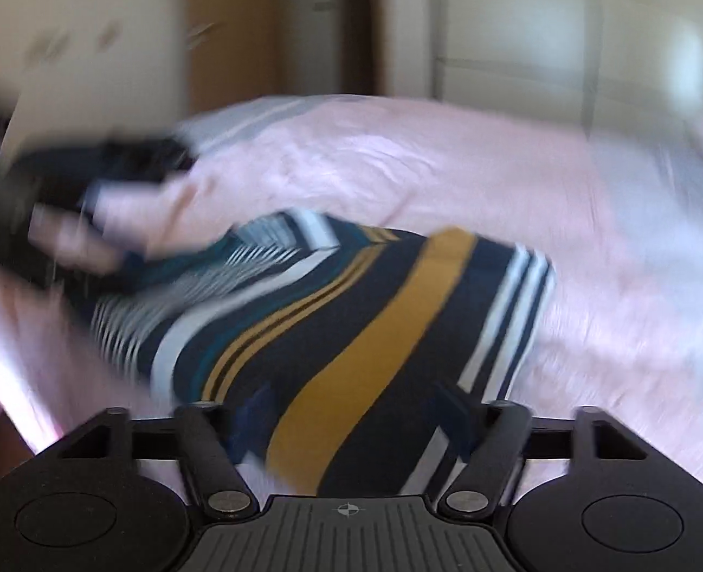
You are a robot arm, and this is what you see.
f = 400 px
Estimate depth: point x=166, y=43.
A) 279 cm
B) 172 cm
B

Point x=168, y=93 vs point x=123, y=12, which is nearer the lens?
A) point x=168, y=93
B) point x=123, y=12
B

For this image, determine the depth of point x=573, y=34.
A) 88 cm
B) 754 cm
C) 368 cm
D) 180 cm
D

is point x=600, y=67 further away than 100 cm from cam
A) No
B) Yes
B

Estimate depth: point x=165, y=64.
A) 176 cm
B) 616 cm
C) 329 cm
A

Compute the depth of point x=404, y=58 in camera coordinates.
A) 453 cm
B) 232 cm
B

